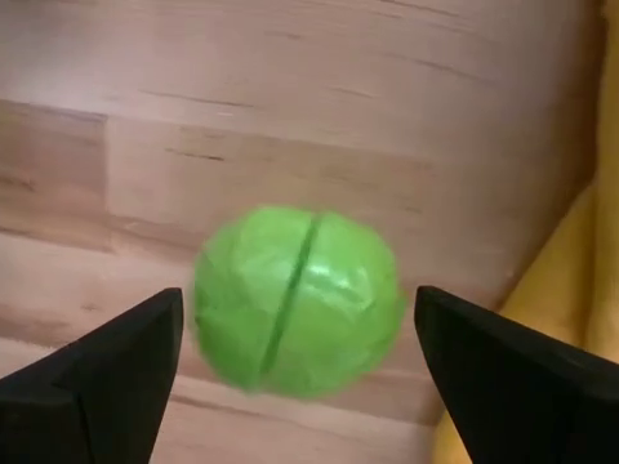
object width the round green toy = 5.0 centimetres
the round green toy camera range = 8.6 centimetres
